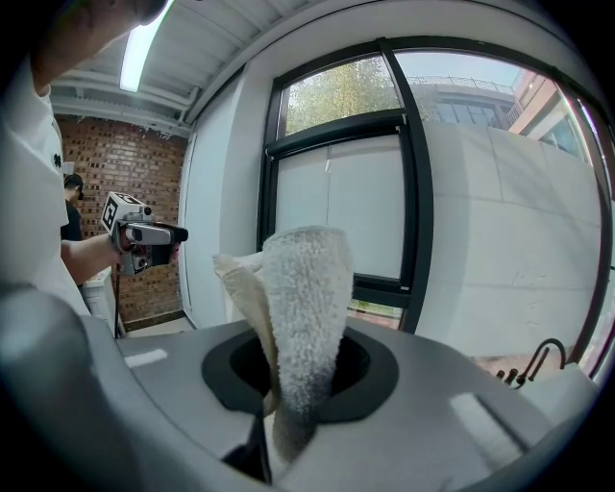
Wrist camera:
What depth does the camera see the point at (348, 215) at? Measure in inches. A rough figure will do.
25 inches
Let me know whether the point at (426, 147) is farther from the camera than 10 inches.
Yes
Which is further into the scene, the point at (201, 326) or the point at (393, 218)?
The point at (201, 326)
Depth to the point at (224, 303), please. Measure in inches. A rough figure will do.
28 inches
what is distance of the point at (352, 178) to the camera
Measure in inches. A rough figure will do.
24 inches
